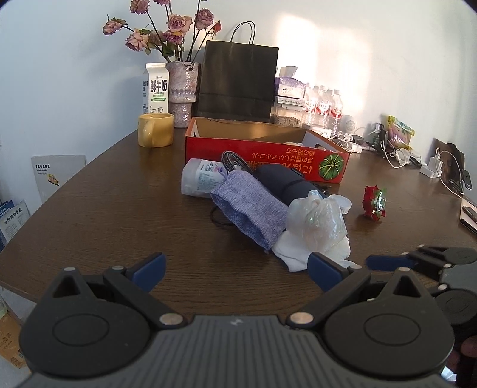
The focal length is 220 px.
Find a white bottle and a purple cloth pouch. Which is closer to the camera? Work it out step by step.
White bottle: at (203, 179), depth: about 30.6 cm
Purple cloth pouch: at (247, 209), depth: about 23.1 cm
Compare the depths: 23.1 < 30.6
Closer: purple cloth pouch
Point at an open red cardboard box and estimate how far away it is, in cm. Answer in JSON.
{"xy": [262, 158], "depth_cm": 39.6}
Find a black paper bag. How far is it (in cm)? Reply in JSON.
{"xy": [238, 87], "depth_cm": 68.7}
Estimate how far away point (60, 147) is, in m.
0.82
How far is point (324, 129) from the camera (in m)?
0.75
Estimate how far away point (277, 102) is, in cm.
68.2
